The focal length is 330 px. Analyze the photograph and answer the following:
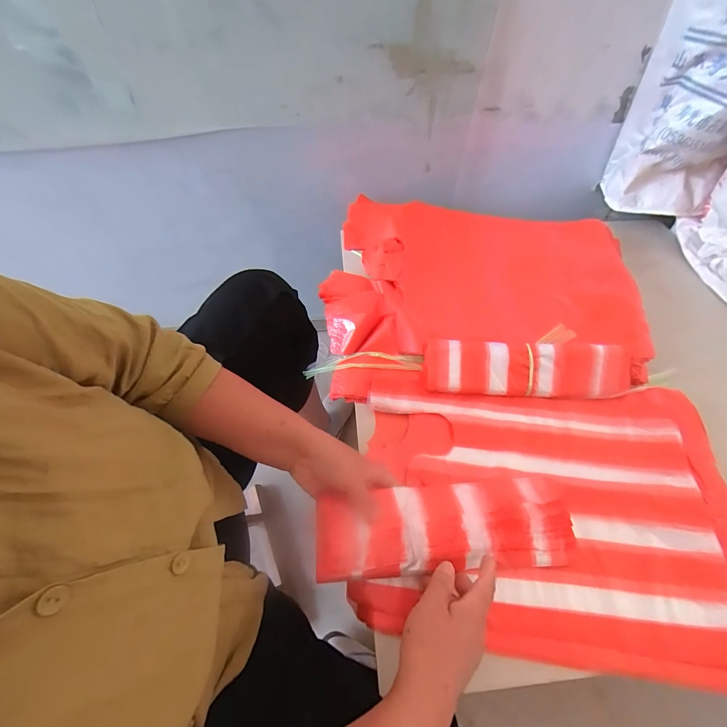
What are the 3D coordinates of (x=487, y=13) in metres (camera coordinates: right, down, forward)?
(0.189, -0.534, 0.510)

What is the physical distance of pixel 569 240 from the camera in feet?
2.064

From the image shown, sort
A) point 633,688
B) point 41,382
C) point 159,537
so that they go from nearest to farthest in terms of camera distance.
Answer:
1. point 41,382
2. point 159,537
3. point 633,688

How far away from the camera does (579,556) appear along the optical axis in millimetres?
384

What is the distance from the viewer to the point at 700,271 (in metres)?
0.689

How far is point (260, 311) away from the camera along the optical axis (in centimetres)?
59.2

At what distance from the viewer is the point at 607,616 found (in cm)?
36.5

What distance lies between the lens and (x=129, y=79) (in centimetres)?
67.7

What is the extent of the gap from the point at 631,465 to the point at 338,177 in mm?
806

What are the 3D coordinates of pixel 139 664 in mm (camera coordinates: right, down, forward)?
(-145, 194, 216)

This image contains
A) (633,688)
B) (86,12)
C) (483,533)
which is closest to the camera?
(483,533)

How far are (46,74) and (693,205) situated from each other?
125.0cm

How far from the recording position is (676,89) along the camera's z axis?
58.8cm

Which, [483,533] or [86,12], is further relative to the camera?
[86,12]

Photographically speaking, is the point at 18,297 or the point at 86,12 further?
the point at 86,12

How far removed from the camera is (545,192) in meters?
0.828

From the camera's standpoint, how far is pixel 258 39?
0.531m

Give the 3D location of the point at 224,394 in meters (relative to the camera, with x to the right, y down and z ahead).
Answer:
(-0.153, 0.034, 0.367)

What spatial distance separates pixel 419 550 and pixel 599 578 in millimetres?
210

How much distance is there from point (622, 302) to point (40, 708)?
0.761 m

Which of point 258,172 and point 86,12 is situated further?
point 258,172

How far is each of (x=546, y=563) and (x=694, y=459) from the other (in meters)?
0.282

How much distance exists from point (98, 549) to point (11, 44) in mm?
827
